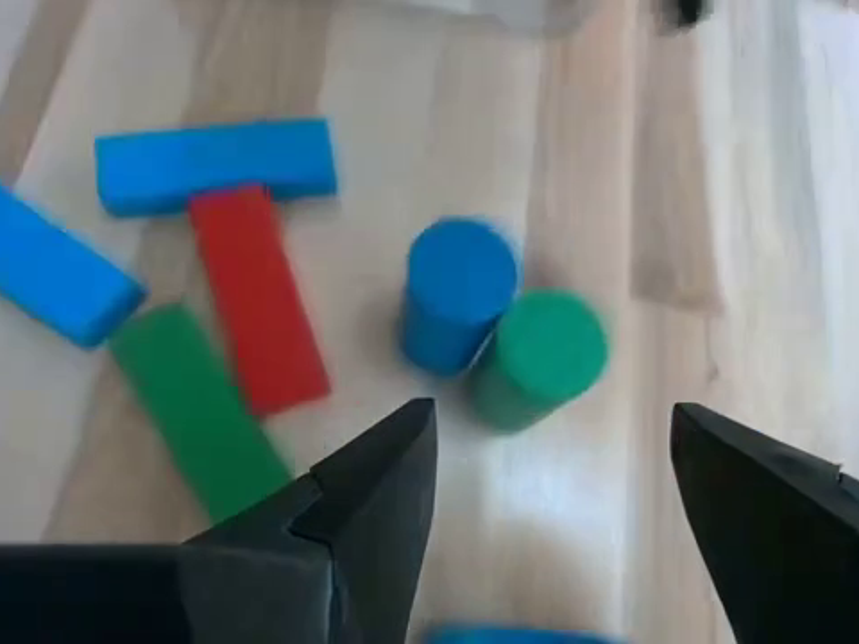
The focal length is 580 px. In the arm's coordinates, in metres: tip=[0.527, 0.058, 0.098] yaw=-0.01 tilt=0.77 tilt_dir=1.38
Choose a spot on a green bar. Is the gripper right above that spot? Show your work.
Green bar: pixel (197, 415)
Where the gripper would land: (494, 483)
Gap right in the picture: about -0.091 m
Gap up in the picture: about 0.014 m
Picture right, in the arm's axes = (cos(yaw), sin(yaw)) = (cos(-0.01), sin(-0.01)) = (1.000, -0.010)
Picture up, in the arm's axes = (-sin(yaw), cos(yaw)) = (0.010, 1.000)
Move = gap right * picture right + gap up * picture up = -0.091 * (1.000, -0.010) + 0.014 * (0.010, 1.000) = (-0.091, 0.015) m
Target = tip + move = (0.527, 0.058) + (-0.091, 0.015) = (0.436, 0.073) m
Length of the move = sqrt((-0.091)^2 + 0.015^2) = 0.092 m
Lined up (within 0.02 m)? 0.092 >= 0.02, so no
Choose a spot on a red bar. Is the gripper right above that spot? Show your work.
Red bar: pixel (258, 296)
Where the gripper would land: (494, 483)
Gap right in the picture: about -0.080 m
Gap up in the picture: about 0.053 m
Picture right, in the arm's axes = (cos(yaw), sin(yaw)) = (cos(-0.01), sin(-0.01)) = (1.000, -0.010)
Picture up, in the arm's axes = (-sin(yaw), cos(yaw)) = (0.010, 1.000)
Move = gap right * picture right + gap up * picture up = -0.080 * (1.000, -0.010) + 0.053 * (0.010, 1.000) = (-0.079, 0.054) m
Target = tip + move = (0.527, 0.058) + (-0.079, 0.054) = (0.448, 0.112) m
Length of the move = sqrt((-0.079)^2 + 0.054^2) = 0.096 m
Lined up (within 0.02 m)? 0.096 >= 0.02, so no
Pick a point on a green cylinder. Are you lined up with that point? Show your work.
Green cylinder: pixel (541, 360)
Where the gripper would land: (494, 483)
Gap right in the picture: about 0.002 m
Gap up in the picture: about 0.022 m
Picture right, in the arm's axes = (cos(yaw), sin(yaw)) = (cos(-0.01), sin(-0.01)) = (1.000, -0.010)
Picture up, in the arm's axes = (-sin(yaw), cos(yaw)) = (0.010, 1.000)
Move = gap right * picture right + gap up * picture up = 0.002 * (1.000, -0.010) + 0.022 * (0.010, 1.000) = (0.002, 0.022) m
Target = tip + move = (0.527, 0.058) + (0.002, 0.022) = (0.529, 0.080) m
Length of the move = sqrt(0.002^2 + 0.022^2) = 0.022 m
Lined up (within 0.02 m)? 0.022 >= 0.02, so no
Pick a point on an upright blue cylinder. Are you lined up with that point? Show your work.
Upright blue cylinder: pixel (457, 296)
Where the gripper would land: (494, 483)
Gap right in the picture: about -0.019 m
Gap up in the picture: about 0.038 m
Picture right, in the arm's axes = (cos(yaw), sin(yaw)) = (cos(-0.01), sin(-0.01)) = (1.000, -0.010)
Picture up, in the arm's axes = (-sin(yaw), cos(yaw)) = (0.010, 1.000)
Move = gap right * picture right + gap up * picture up = -0.019 * (1.000, -0.010) + 0.038 * (0.010, 1.000) = (-0.019, 0.038) m
Target = tip + move = (0.527, 0.058) + (-0.019, 0.038) = (0.508, 0.096) m
Length of the move = sqrt((-0.019)^2 + 0.038^2) = 0.042 m
Lined up (within 0.02 m)? 0.042 >= 0.02, so no
